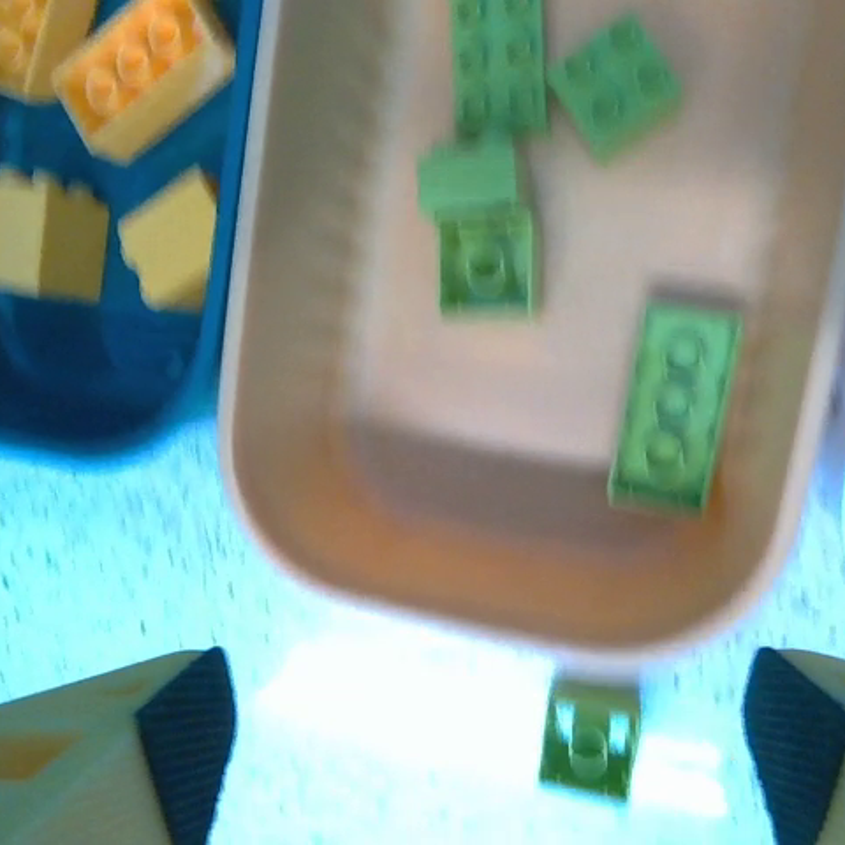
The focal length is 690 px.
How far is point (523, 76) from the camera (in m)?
0.231
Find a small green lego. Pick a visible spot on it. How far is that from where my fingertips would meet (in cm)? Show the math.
Where the fingertips would meet: pixel (489, 685), depth ~ 9.3 cm
Small green lego: pixel (499, 34), depth ~ 23.2 cm
Forward = object depth - fingertip depth = 23.2 - 9.3 = 13.9 cm
Right of the fingertips ~ 0.5 cm
Down from the fingertips ~ -16.9 cm
Straight-line distance = sqrt(forward**2 + right**2 + down**2) = sqrt(13.9**2 + 0.5**2 + (-16.9)**2) = 21.9 cm
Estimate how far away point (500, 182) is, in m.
0.212
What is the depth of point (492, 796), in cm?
26.3
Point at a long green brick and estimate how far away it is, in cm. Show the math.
Pixel: (474, 176)
Opposite edges: (420, 186), (522, 168)
Size in pixels = sqrt((522 - 420)**2 + (186 - 168)**2) = 104 px
Actual size ~ 3.3 cm
Depth = focal length * actual size / size in pixels = 690 * 3.3 / 104 = 21.9 cm
